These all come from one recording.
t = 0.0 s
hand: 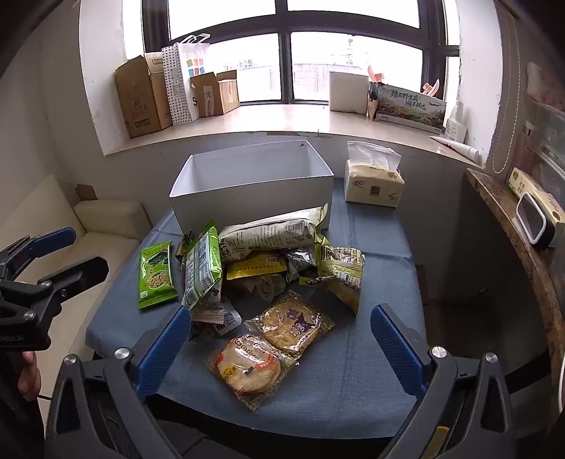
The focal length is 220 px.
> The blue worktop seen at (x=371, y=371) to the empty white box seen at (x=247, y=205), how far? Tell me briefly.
Best guess: 32.0 centimetres.
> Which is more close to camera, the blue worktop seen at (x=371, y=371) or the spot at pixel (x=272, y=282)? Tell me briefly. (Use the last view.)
The blue worktop seen at (x=371, y=371), it seems.
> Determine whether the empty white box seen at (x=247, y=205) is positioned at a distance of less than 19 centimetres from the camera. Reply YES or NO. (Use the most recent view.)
NO
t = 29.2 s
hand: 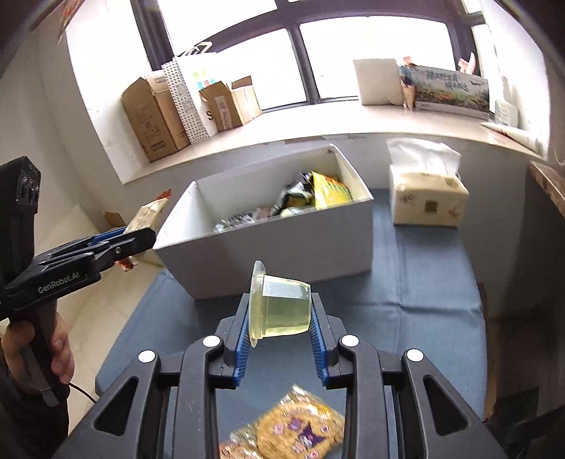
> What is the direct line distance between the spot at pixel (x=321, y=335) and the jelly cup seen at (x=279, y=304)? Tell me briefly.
approx 3.2 centimetres
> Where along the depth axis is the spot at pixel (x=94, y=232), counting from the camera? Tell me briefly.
Maybe 96.8 centimetres.
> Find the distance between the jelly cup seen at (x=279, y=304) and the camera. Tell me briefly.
Around 10.5 centimetres.
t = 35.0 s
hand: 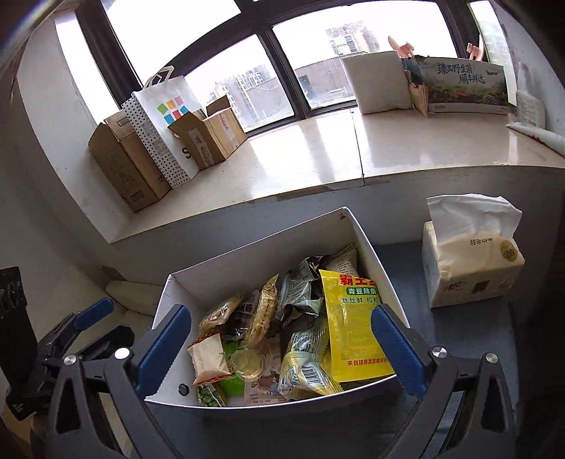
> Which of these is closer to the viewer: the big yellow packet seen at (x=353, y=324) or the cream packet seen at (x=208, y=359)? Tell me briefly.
Should be the big yellow packet.
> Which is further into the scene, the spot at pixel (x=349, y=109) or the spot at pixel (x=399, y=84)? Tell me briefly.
The spot at pixel (x=349, y=109) is further.
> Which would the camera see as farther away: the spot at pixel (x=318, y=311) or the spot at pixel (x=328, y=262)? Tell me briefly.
It would be the spot at pixel (x=328, y=262).
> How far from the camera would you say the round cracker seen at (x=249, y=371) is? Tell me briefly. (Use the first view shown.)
Roughly 22.9 centimetres.
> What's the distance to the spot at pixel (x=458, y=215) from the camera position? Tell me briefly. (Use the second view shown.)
The spot at pixel (x=458, y=215) sits about 26.9 centimetres away.
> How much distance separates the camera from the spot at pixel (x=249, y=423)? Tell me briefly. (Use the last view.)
About 21.4 centimetres from the camera.
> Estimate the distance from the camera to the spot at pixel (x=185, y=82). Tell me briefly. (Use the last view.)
Roughly 65.7 centimetres.
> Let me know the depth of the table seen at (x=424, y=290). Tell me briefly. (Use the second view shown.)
About 23.5 centimetres from the camera.
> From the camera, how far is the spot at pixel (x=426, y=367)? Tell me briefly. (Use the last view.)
Depth: 5.6 centimetres.
